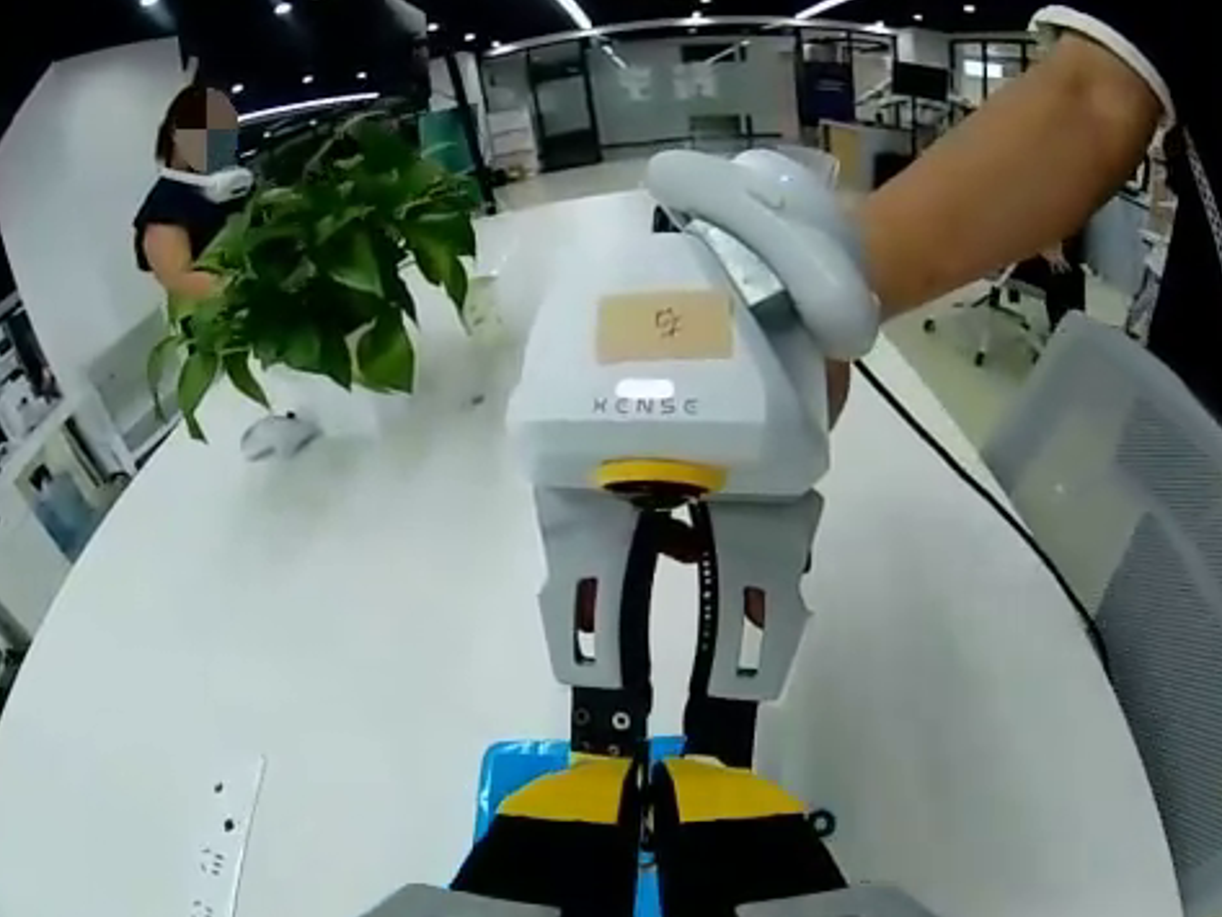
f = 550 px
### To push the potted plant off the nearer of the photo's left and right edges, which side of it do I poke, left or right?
right

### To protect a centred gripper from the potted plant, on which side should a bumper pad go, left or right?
left

